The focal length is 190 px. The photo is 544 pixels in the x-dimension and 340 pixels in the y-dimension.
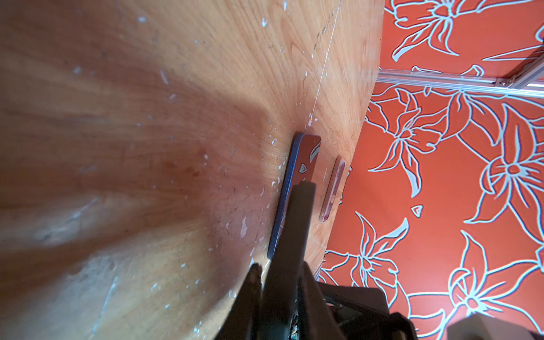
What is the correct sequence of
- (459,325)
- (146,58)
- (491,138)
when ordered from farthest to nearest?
(491,138), (459,325), (146,58)

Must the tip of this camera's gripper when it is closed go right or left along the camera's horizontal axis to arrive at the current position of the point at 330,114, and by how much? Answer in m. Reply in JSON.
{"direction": "right", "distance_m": 0.087}

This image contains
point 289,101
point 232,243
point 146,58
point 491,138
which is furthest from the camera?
point 491,138

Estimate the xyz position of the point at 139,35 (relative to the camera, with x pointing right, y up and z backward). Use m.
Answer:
(-0.048, 0.042, -0.067)

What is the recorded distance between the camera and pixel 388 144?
74.2 cm

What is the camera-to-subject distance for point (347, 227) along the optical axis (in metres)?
0.770

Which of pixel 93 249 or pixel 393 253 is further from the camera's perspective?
pixel 393 253

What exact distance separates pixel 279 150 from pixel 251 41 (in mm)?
90

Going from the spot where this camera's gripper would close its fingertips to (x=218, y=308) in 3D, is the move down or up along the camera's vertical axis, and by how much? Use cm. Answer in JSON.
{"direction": "down", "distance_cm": 6.1}

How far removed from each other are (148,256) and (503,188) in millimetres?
916

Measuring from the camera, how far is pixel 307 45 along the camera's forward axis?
0.580ft

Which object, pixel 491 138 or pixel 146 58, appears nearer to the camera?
pixel 146 58

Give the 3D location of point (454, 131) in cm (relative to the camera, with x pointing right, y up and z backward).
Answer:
(61.6, 10.5, -66.1)

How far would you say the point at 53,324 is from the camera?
6.7 cm

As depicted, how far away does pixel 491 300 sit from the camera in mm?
574

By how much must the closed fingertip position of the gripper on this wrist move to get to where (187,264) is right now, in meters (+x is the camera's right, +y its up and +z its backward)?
(-0.052, -0.006, -0.020)

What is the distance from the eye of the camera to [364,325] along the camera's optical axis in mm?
163

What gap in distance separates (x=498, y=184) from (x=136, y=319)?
917mm

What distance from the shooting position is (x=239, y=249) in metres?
0.164

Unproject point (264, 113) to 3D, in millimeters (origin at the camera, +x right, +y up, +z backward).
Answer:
(-9, 35, -145)

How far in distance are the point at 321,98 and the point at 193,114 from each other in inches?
7.43

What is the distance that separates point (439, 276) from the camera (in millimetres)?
632

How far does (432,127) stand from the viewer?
68.9 cm

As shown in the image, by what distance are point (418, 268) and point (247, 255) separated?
2.464 feet

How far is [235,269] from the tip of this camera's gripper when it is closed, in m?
0.089

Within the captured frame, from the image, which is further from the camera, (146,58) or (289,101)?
(289,101)

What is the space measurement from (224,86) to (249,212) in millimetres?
99
